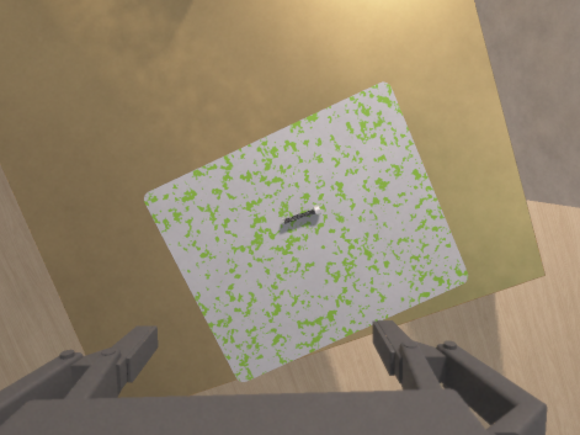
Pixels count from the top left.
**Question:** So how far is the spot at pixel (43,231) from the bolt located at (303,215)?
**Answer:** Somewhere around 12.9 in.

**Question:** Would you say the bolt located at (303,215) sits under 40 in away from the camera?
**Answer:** yes

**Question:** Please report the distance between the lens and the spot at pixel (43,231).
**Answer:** Maybe 18.7 in.

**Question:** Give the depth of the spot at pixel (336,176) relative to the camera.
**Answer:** It's 18.6 in away.

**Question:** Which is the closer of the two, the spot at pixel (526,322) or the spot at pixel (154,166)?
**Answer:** The spot at pixel (154,166) is nearer.

